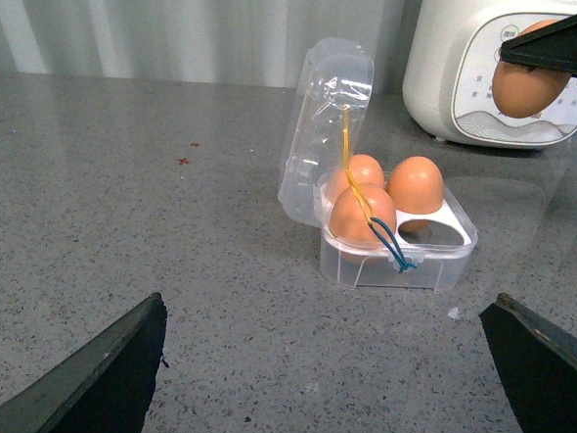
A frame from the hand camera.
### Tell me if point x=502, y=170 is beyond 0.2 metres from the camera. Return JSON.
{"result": true}

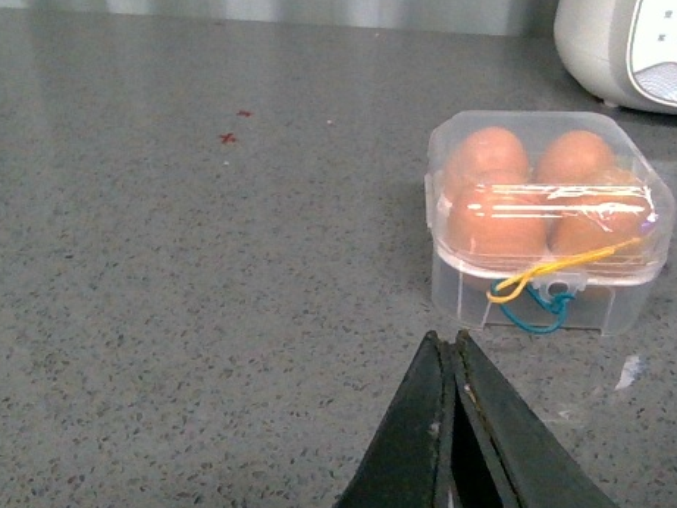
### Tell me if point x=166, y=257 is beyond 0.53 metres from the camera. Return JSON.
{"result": false}

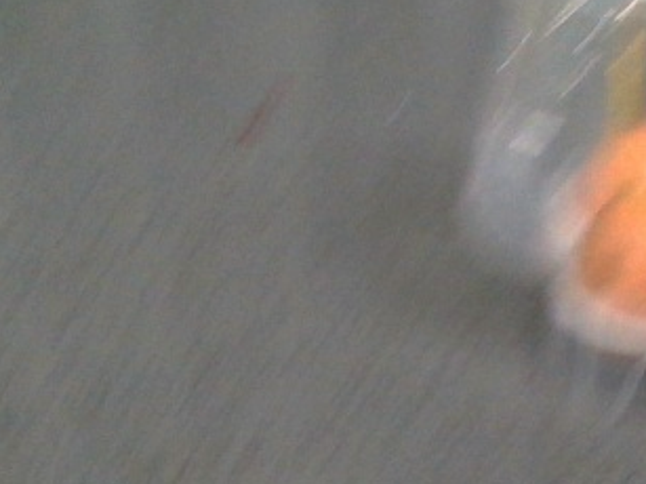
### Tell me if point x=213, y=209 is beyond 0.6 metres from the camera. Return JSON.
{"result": false}

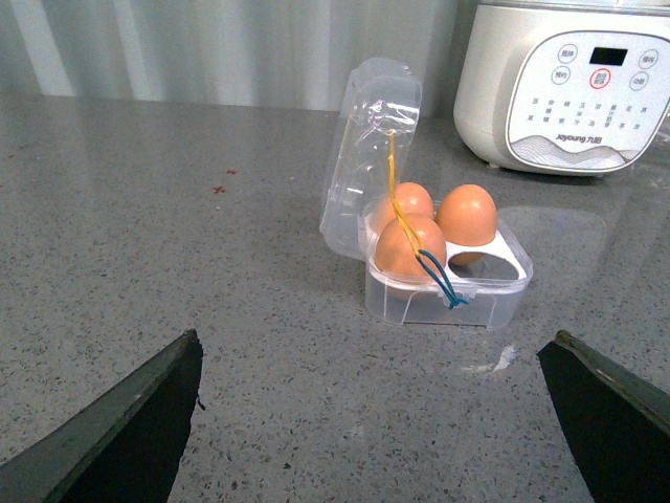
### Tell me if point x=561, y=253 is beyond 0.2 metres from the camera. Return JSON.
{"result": true}

